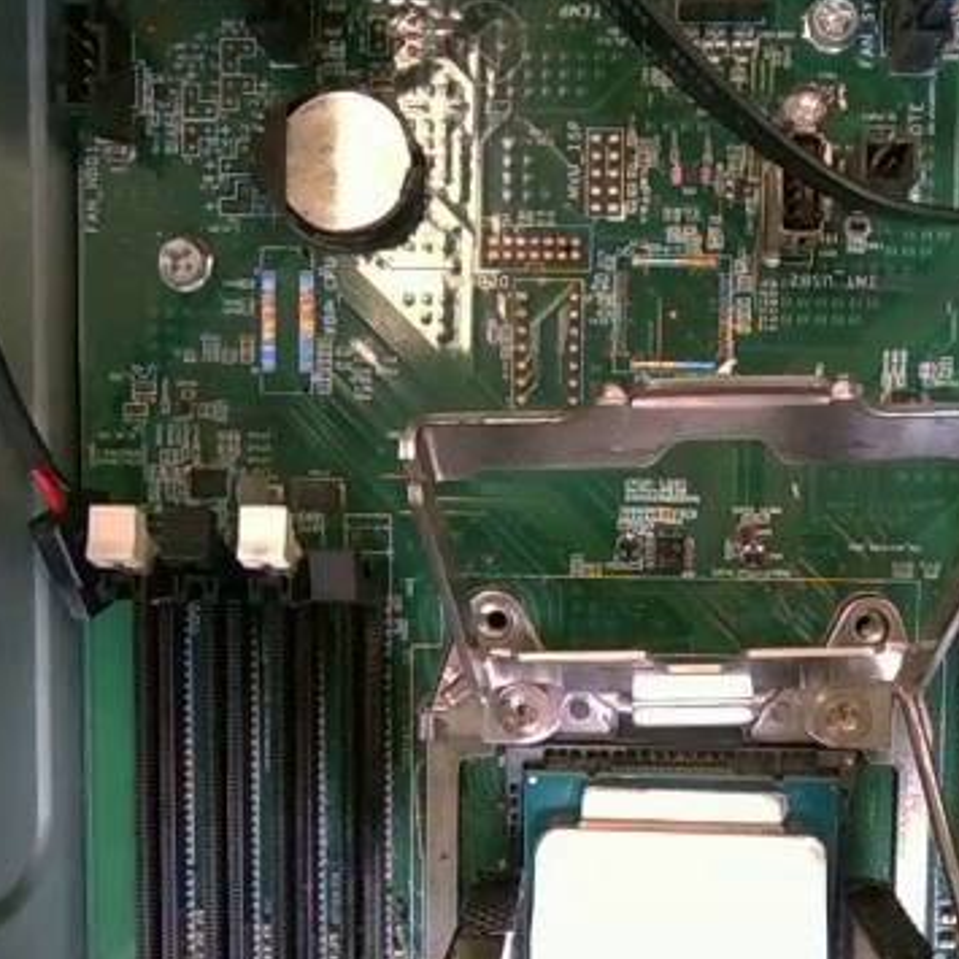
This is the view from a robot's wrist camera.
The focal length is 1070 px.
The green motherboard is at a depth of 6.2 inches.
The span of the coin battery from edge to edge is 0.9 inches.
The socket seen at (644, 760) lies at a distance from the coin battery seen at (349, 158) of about 3.8 inches.
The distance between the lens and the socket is 6.1 inches.
